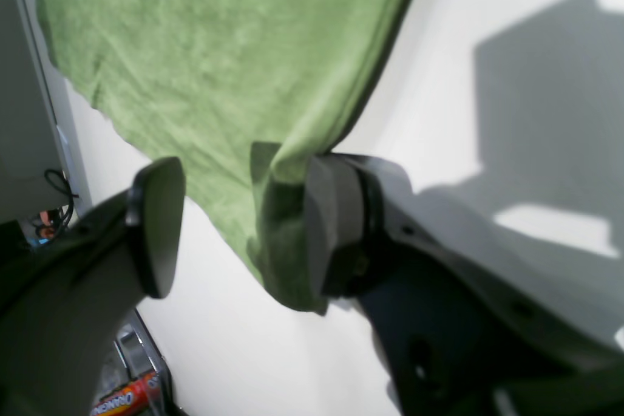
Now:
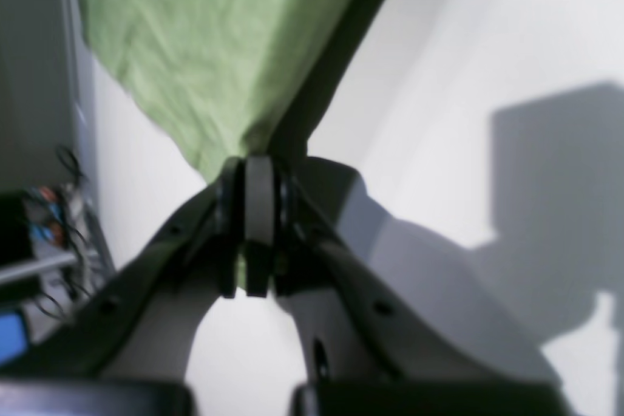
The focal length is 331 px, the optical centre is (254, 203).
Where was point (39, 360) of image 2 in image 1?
on the gripper
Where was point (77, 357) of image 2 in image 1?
on the gripper
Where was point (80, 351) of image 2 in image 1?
on the gripper
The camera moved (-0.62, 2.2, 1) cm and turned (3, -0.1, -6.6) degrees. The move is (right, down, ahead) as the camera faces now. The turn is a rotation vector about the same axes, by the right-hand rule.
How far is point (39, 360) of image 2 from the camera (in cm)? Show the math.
Same point in image 1: it moves with the camera, so can't triangulate
Depth by eye ≈ 5.2 cm
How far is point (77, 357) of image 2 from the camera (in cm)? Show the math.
Same point in image 1: it moves with the camera, so can't triangulate
Depth by eye ≈ 5.2 cm
